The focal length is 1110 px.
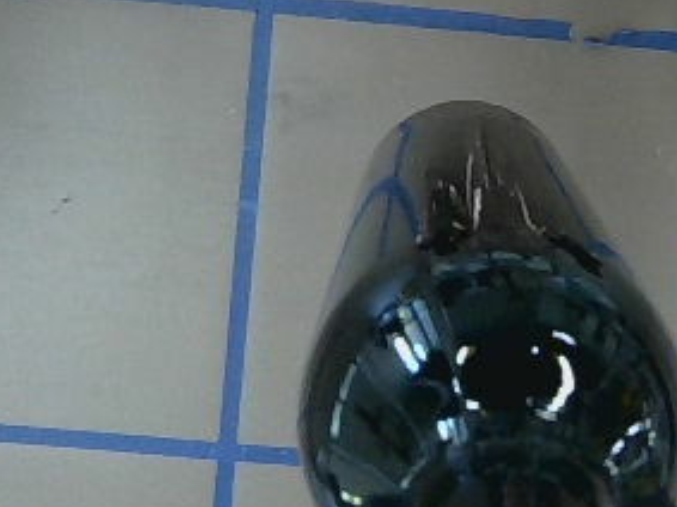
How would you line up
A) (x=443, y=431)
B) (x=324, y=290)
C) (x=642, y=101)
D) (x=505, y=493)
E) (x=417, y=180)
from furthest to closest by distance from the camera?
(x=324, y=290) → (x=642, y=101) → (x=417, y=180) → (x=443, y=431) → (x=505, y=493)

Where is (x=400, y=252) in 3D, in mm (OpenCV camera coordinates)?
(12, 0, 209)

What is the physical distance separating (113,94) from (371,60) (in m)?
0.13

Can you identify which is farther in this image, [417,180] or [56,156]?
[56,156]

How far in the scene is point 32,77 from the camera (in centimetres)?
56.6

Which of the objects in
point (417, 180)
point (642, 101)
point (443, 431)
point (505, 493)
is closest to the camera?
point (505, 493)

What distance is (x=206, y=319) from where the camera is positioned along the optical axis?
59.4 centimetres

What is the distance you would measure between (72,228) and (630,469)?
44.5 cm

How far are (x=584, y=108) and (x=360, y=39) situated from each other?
12.0 centimetres

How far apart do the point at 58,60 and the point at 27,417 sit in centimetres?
19.1

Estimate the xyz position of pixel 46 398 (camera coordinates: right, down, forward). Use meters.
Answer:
(-0.153, 0.075, 0.611)

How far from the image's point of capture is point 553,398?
0.18 metres

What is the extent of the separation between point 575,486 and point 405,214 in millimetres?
89

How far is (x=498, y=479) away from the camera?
0.16m

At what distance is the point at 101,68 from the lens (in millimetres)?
562

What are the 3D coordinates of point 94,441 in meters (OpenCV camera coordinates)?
(-0.129, 0.099, 0.616)

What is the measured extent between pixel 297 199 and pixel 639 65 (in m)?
0.19

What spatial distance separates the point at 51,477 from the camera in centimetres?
62.3

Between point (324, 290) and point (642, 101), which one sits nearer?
point (642, 101)

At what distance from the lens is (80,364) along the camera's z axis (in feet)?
1.98

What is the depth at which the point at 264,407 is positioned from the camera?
60.5 centimetres

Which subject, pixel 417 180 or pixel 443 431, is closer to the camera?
pixel 443 431

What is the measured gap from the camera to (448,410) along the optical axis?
0.18 meters
